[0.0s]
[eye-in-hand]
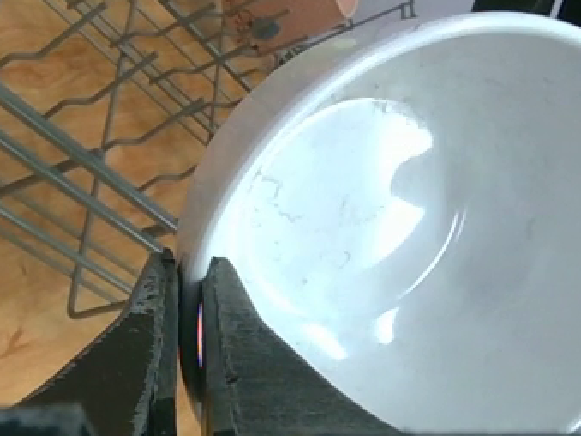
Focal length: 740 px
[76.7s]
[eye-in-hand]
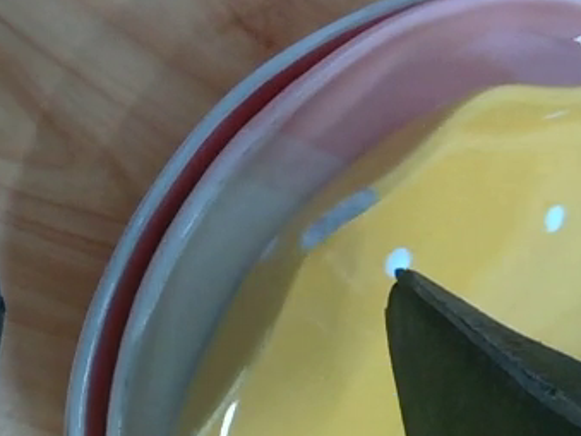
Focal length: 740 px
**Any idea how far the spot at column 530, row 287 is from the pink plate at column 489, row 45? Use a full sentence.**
The actual distance between the spot at column 530, row 287 and the pink plate at column 489, row 45 is close to 6.8 cm.

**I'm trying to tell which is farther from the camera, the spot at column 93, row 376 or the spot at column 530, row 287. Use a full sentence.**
From the camera's viewpoint, the farther of the spot at column 93, row 376 and the spot at column 530, row 287 is the spot at column 530, row 287.

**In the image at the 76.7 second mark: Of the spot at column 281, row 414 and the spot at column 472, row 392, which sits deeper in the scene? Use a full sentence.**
Between the spot at column 472, row 392 and the spot at column 281, row 414, the one that lies farther from the camera is the spot at column 281, row 414.

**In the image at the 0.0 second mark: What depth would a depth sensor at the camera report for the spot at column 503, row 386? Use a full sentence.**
Relative to the camera, the spot at column 503, row 386 sits at a depth of 18.2 cm.

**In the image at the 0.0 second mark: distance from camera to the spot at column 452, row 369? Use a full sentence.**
The spot at column 452, row 369 lies at roughly 18.4 cm from the camera.

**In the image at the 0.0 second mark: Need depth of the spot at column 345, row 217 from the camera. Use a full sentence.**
The spot at column 345, row 217 has a depth from the camera of 17.5 cm.

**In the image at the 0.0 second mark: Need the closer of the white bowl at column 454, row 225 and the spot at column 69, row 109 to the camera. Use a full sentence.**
The nearer to the camera, of the white bowl at column 454, row 225 and the spot at column 69, row 109, is the white bowl at column 454, row 225.

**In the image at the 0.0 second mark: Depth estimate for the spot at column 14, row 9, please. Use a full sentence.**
The spot at column 14, row 9 appears at a camera distance of 48.1 cm.

